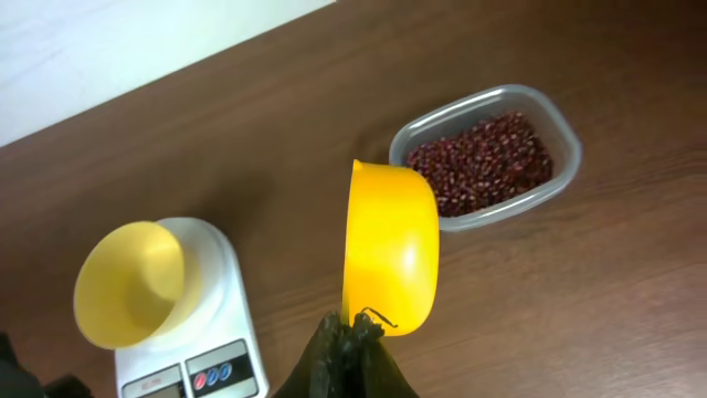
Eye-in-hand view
i need the depth for the surface at (x=569, y=358)
In centimetres, please. Format: JSON -> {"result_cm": 31.9}
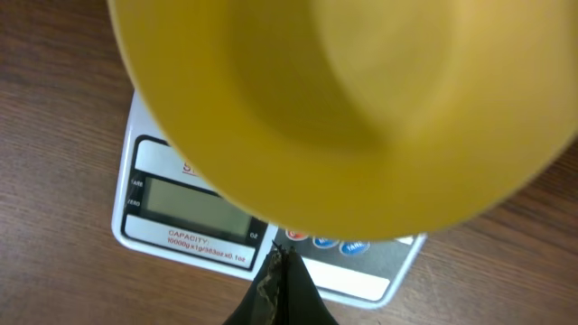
i need the depth for the surface at (x=76, y=219)
In centimetres, please. Format: JSON -> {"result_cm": 15.8}
